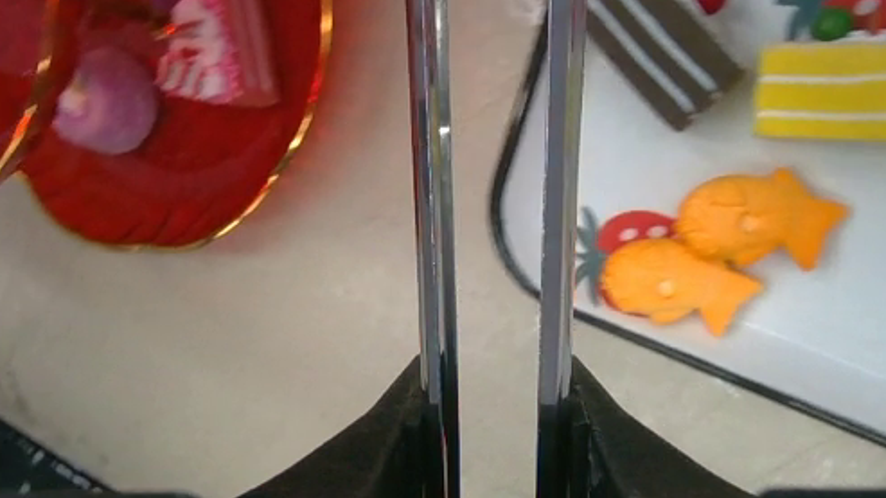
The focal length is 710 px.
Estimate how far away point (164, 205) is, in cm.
37.3
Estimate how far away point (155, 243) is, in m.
0.354
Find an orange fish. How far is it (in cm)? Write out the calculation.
Position in the image: (735, 218)
Opposite edges: (680, 212), (842, 221)
Span in pixels = √((842 − 680)² + (221 − 212)²) = 162 px
True span ≈ 6.2 cm
Distance from the camera = focal length × true span / span in pixels = 710 × 6.2 / 162 = 27.2 cm
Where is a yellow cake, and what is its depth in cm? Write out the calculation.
Position in the image: (852, 88)
Opposite edges: (857, 139), (860, 42)
Span in pixels = √((860 − 857)² + (139 − 42)²) = 97 px
True span ≈ 3.3 cm
Distance from the camera = focal length × true span / span in pixels = 710 × 3.3 / 97 = 24.2 cm
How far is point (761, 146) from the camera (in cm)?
27.9
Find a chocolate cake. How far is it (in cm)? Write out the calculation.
Position in the image: (667, 53)
Opposite edges: (620, 73), (688, 9)
Span in pixels = √((688 − 620)² + (73 − 9)²) = 93 px
True span ≈ 3.3 cm
Distance from the camera = focal length × true span / span in pixels = 710 × 3.3 / 93 = 25.2 cm
